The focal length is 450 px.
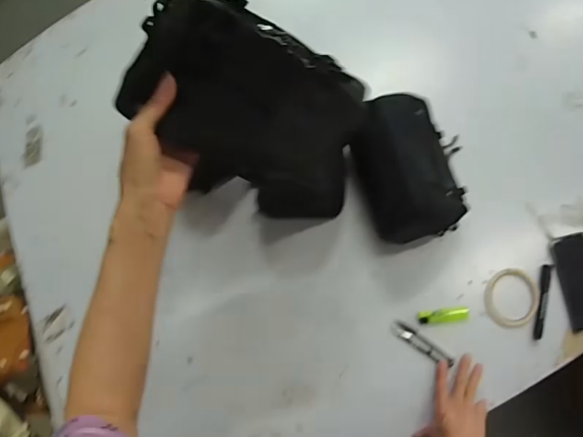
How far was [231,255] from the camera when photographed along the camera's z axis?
73.5cm

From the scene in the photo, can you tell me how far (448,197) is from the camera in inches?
25.14

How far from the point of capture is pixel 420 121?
660 millimetres

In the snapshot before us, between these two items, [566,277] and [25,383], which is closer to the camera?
[566,277]

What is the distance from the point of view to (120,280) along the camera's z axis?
1.185 feet

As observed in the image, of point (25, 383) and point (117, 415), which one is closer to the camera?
point (117, 415)

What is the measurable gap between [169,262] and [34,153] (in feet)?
1.469

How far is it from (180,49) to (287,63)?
8.9 cm

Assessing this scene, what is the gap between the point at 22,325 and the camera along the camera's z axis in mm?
829

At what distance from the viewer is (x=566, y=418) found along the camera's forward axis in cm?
105.5

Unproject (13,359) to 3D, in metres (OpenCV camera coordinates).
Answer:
(-0.601, 0.281, 0.787)

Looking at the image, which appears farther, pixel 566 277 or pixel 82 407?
pixel 566 277

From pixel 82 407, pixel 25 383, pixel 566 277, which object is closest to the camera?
pixel 82 407

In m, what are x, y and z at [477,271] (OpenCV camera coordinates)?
(0.302, 0.079, 0.680)

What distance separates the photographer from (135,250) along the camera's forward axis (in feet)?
1.200

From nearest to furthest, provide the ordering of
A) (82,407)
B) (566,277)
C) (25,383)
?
(82,407) < (566,277) < (25,383)

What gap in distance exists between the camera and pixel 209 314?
28.45 inches

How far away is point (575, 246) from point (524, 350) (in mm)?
202

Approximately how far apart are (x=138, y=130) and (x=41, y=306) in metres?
0.617

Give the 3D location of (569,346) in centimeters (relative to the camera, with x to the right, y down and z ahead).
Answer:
(46.8, 19.7, 61.9)

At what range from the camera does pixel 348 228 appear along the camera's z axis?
721 millimetres

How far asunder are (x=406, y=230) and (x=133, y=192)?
0.414m

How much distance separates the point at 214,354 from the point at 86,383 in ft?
1.206
